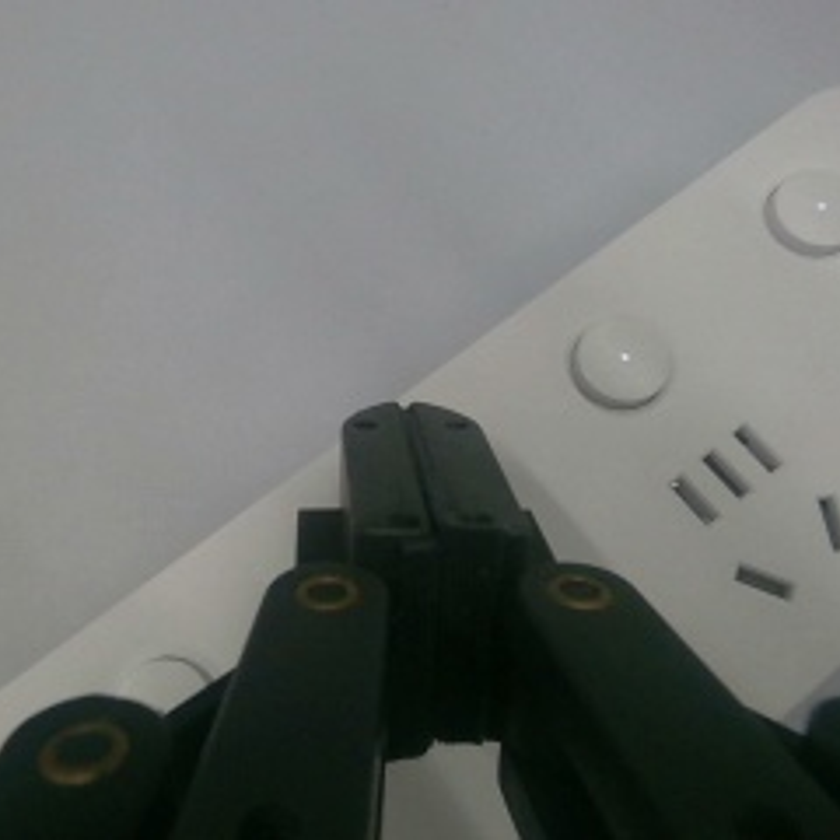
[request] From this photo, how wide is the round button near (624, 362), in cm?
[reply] 1.5 cm
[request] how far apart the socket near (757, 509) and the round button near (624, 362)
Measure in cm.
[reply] 2.8 cm
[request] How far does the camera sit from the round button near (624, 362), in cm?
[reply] 11.5 cm
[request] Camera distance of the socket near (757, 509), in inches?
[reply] 4.3 in
